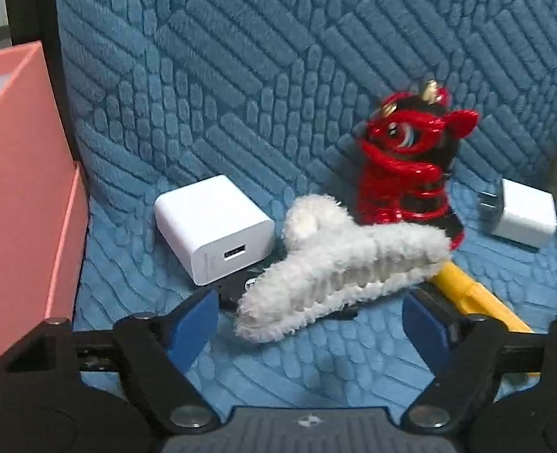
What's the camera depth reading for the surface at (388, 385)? 18.7 centimeters
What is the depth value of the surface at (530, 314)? 21.3 centimeters
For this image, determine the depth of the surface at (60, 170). 20.3 centimeters
